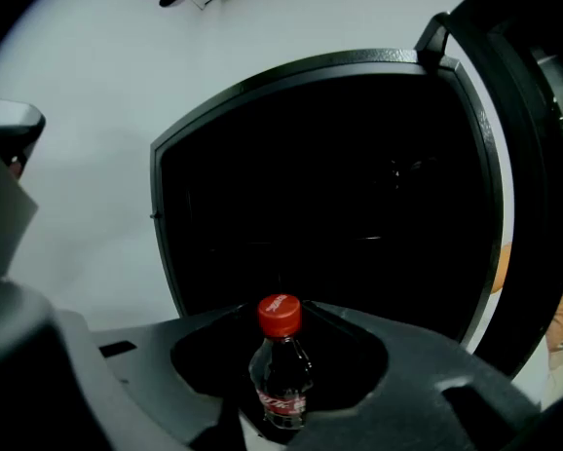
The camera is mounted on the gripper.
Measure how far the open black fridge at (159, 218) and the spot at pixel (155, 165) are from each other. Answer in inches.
About 3.0 in.
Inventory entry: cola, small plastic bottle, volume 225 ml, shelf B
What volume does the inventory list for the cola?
225 ml
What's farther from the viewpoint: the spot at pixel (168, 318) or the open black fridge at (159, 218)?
The more distant is the spot at pixel (168, 318).
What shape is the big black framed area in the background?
Roughly rectangular, with bowed edges
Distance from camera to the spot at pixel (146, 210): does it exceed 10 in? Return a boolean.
true
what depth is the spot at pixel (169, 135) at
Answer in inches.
5.8 in from the camera.
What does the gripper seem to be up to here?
It seems to be handling a small cola bottle in front of a dark, framed opening.
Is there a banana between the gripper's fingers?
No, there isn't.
